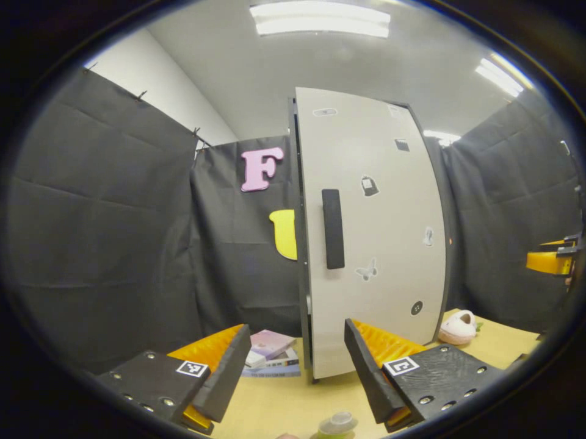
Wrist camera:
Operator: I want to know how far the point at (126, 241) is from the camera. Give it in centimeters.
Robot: 62.1 centimeters from the camera.
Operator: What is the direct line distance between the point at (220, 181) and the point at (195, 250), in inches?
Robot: Looks like 20.9 inches.
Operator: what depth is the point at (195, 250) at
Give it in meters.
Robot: I'd estimate 1.048 meters.
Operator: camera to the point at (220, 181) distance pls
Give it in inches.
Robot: I'd say 47.7 inches.
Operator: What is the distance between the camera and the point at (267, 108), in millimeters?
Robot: Around 2444 millimeters.
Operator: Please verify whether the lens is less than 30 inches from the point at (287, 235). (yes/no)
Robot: no
